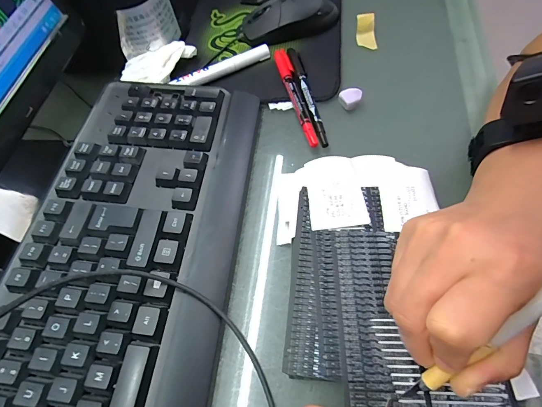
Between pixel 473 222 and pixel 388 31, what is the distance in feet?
1.009

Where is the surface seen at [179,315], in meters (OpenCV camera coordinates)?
(-0.064, 0.077, 0.226)

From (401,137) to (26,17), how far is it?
35.2cm

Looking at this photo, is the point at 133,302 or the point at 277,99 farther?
the point at 277,99

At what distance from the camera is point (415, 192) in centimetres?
24.8

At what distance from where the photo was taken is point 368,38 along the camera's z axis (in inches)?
15.03

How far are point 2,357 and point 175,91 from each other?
261 millimetres

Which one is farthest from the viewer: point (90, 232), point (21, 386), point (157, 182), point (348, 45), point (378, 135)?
point (348, 45)

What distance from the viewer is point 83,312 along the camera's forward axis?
0.714 ft

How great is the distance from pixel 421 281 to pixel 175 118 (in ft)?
0.804

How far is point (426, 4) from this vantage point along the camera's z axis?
0.409 metres

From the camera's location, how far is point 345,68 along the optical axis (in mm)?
368

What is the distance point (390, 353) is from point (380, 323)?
1.8cm

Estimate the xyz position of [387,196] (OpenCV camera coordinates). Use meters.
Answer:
(0.087, -0.006, 0.250)

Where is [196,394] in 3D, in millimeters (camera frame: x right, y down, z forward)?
(-48, 122, 210)

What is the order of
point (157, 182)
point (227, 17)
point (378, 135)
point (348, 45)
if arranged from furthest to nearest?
1. point (227, 17)
2. point (348, 45)
3. point (378, 135)
4. point (157, 182)

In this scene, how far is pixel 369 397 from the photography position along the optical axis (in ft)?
0.623

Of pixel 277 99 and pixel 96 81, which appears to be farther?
pixel 96 81

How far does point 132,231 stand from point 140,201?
0.101 ft

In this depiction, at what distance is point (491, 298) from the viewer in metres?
0.141

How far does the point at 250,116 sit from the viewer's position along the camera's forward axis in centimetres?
33.1

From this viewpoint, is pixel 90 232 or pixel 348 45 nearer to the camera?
pixel 90 232

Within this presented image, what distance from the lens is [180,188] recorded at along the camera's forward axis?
0.882 feet
